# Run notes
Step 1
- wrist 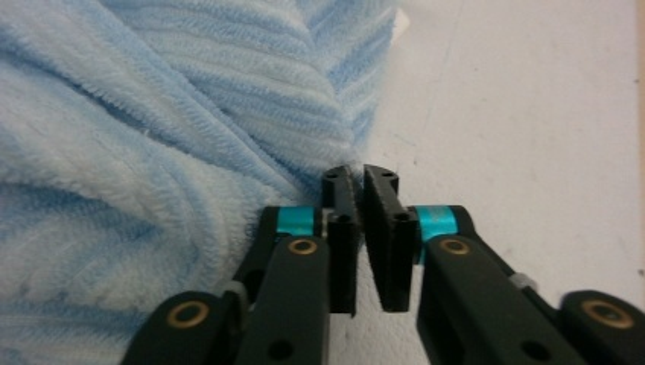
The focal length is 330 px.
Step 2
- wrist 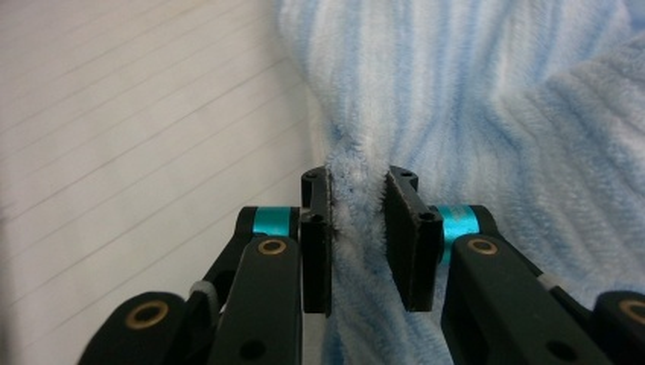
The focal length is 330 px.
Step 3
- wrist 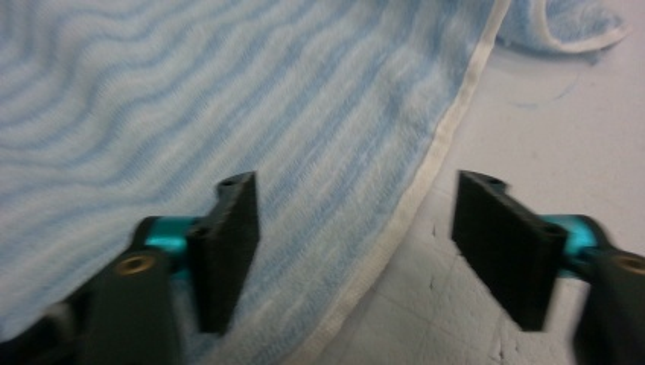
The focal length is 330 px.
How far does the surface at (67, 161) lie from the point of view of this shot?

Roughly 12.8 centimetres.

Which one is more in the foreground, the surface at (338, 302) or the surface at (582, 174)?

Should be the surface at (338, 302).

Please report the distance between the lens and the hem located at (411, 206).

12.6 centimetres.

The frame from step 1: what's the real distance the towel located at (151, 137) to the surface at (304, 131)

About 4.4 centimetres, straight-line.

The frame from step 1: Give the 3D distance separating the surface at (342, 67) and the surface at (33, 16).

~9.5 centimetres

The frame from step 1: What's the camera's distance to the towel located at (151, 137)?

I'd estimate 9.3 centimetres.

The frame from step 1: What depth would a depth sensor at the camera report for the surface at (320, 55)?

The surface at (320, 55) sits about 12.9 centimetres away.

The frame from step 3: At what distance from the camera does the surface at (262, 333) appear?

Estimated at 10.2 centimetres.

